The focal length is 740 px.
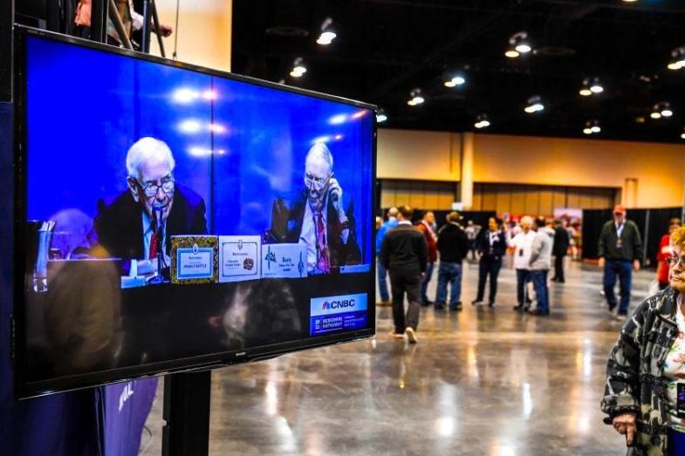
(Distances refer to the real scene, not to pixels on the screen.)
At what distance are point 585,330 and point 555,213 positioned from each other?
2385cm

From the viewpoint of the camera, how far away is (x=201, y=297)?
193 centimetres

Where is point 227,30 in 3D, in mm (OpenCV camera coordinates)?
(-1248, -2139, 8103)

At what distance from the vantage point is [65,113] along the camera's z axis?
5.41 ft

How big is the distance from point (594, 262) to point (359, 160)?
29.1 m

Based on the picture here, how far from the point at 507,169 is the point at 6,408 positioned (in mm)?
31912

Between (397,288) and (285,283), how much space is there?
7153mm

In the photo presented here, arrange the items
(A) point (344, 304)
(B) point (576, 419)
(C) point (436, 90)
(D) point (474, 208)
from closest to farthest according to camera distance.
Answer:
(A) point (344, 304)
(B) point (576, 419)
(C) point (436, 90)
(D) point (474, 208)

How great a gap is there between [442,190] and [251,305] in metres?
31.7

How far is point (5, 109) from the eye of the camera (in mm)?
2276

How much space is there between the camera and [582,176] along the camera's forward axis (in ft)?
110

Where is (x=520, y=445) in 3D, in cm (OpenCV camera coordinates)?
(122, 149, 497)

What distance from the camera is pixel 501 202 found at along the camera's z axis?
33.6 m

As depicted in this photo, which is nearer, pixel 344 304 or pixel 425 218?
pixel 344 304

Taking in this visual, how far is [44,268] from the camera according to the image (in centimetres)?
160

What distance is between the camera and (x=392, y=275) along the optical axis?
9255 millimetres

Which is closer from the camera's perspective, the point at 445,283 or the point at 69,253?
the point at 69,253

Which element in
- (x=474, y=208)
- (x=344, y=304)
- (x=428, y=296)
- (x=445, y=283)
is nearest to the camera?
(x=344, y=304)

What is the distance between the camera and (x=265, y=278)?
208cm

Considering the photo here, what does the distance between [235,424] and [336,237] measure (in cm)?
339

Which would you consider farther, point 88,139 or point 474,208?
point 474,208

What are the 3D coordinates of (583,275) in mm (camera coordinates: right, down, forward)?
(7125, 1419, 21608)

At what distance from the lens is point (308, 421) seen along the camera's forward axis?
5474 millimetres
